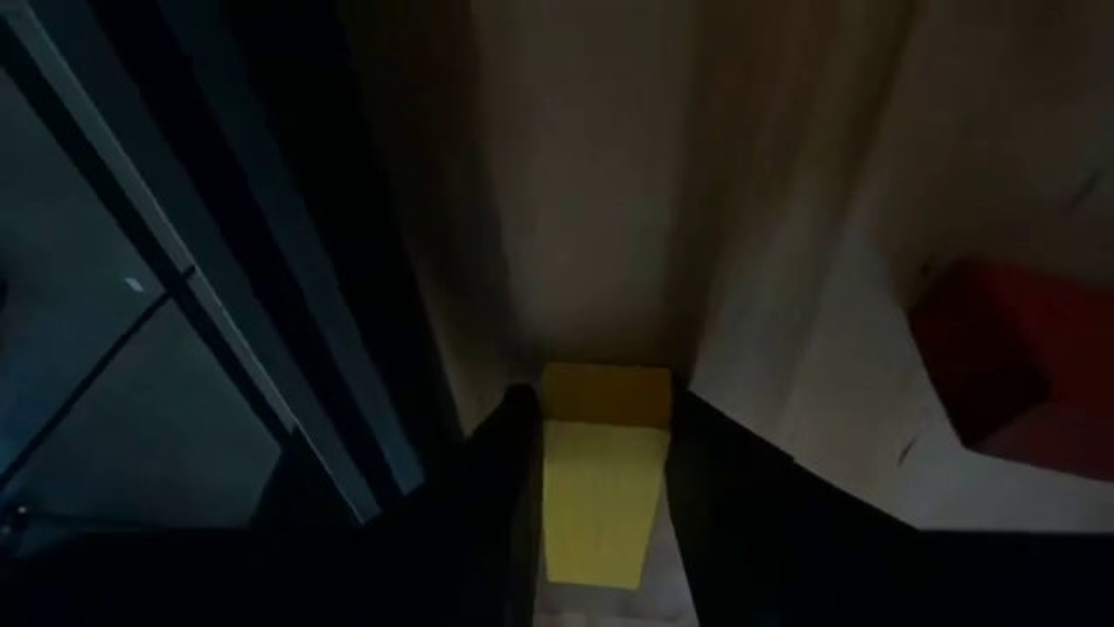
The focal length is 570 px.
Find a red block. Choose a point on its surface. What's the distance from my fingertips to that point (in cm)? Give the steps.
Where the fingertips would meet: at (613, 416), depth ≈ 11.0 cm
Red block: at (1019, 373), depth ≈ 6.9 cm
Ahead = object depth − fingertip depth = 6.9 − 11.0 = -4.1 cm
Right of the fingertips ≈ 4.7 cm
Down from the fingertips ≈ -1.2 cm
Distance = √(ahead² + right² + down²) = √((-4.1)² + 4.7² + (-1.2)²) = 6.4 cm
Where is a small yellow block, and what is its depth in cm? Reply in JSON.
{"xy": [604, 471], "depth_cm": 10.5}
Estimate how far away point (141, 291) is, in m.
1.398
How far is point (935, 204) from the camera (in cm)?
7.6
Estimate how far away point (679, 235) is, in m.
0.085
